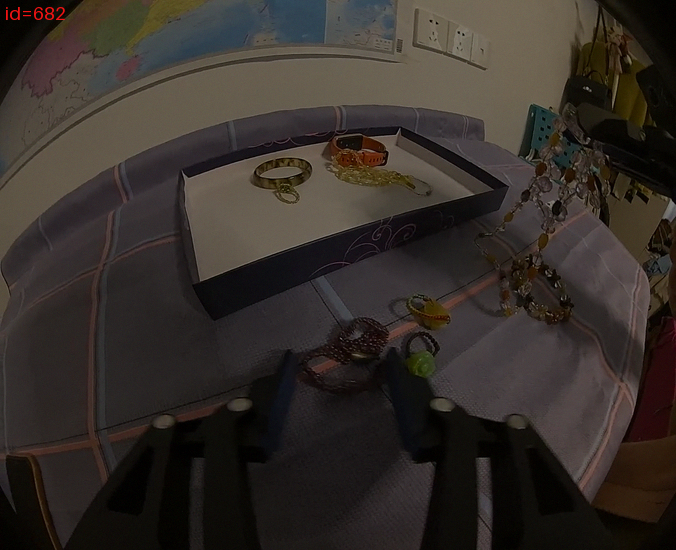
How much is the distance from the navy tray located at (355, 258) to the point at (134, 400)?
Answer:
6.5 inches
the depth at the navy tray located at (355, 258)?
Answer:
6.7 inches
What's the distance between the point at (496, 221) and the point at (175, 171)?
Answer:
15.7 inches
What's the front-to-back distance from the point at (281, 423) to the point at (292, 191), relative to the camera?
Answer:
5.8 inches
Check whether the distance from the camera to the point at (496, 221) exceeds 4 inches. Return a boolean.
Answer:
true
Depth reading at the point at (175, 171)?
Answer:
10.7 inches
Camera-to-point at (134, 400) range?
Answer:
4.0 inches
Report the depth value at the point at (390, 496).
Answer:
3.4 inches
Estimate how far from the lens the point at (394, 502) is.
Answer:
3.3 inches
